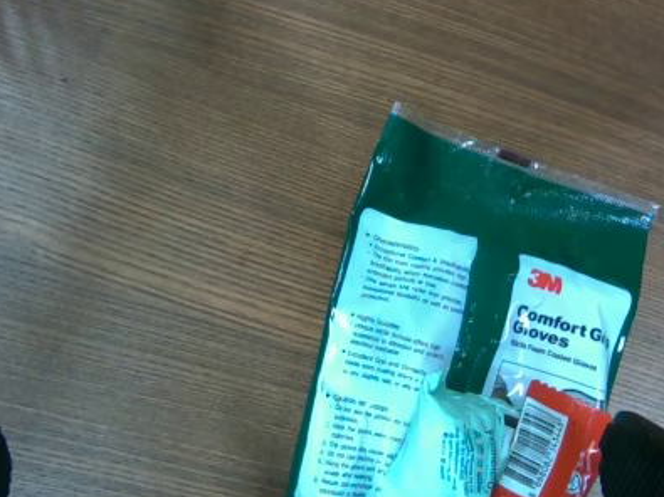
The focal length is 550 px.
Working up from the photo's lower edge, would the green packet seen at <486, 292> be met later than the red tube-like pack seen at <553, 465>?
yes

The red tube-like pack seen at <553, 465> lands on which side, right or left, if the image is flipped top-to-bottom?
right

